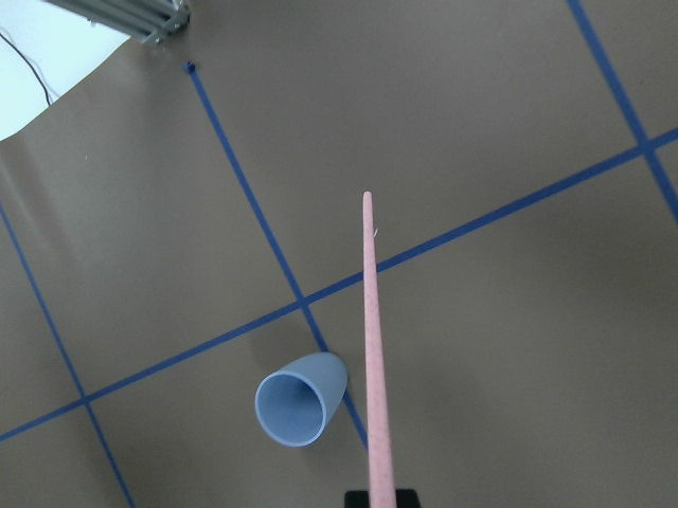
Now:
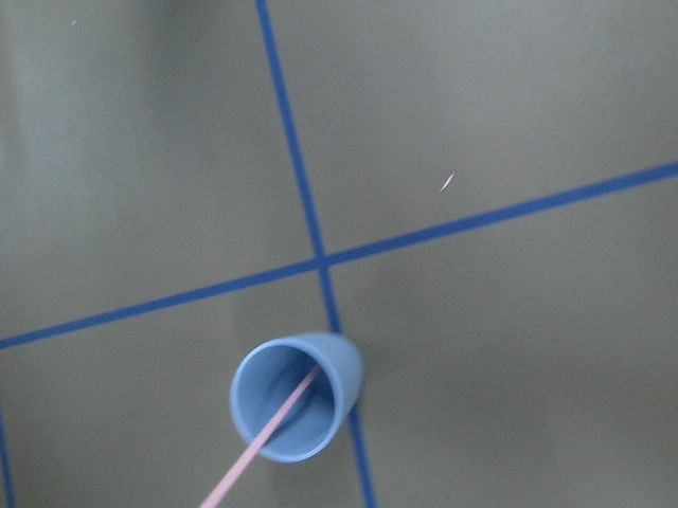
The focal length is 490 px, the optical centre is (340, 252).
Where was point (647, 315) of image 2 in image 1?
[526, 302]
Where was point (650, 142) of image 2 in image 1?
[505, 181]
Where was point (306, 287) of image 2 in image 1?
[296, 321]
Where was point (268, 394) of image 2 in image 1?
[281, 407]
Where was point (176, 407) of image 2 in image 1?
[227, 420]
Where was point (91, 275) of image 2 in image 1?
[146, 338]
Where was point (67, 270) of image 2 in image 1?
[128, 338]
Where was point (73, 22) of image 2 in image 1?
[84, 156]
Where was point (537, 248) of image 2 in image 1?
[444, 268]
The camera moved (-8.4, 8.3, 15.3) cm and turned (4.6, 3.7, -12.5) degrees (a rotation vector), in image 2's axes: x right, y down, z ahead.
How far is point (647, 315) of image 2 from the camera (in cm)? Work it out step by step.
Match in image 1: (526, 302)
Lens distortion: small
Corrected for the turn = (526, 302) rotated by (-4.6, -3.7, 12.5) degrees = (474, 376)
Shift in x = 474 - 647 = -173 px
Pixels from centre = 474 - 340 = 134 px
Depth = (focal length * move right - pixels from centre * move ahead) / shift = (490 * (-8.4) - 134 * 15.3) / (-173) = (-4116 - 2050.2) / (-173) = -6166.2 / (-173) = 35.6 cm
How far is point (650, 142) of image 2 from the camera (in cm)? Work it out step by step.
Match in image 1: (505, 181)
Lens distortion: small
Corrected for the turn = (505, 181) rotated by (-4.6, -3.7, 12.5) degrees = (477, 254)
Shift in x = 477 - 650 = -173 px
Pixels from centre = 477 - 340 = 137 px
Depth = (focal length * move right - pixels from centre * move ahead) / shift = (490 * (-8.4) - 137 * 15.3) / (-173) = (-4116 - 2096.1) / (-173) = -6212.1 / (-173) = 35.9 cm
